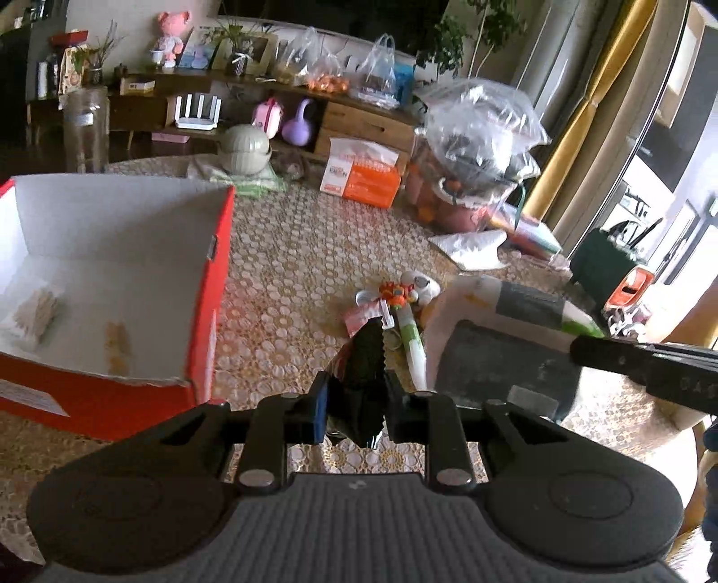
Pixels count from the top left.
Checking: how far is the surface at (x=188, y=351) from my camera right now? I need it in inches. ~6 inches.
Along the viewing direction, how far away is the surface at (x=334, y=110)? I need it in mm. ~1454 millimetres.
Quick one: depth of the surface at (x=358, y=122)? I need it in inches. ~59 inches.
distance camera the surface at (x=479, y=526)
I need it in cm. ~5 centimetres.
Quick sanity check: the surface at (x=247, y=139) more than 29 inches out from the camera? No.
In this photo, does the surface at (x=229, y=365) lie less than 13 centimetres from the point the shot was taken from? No.
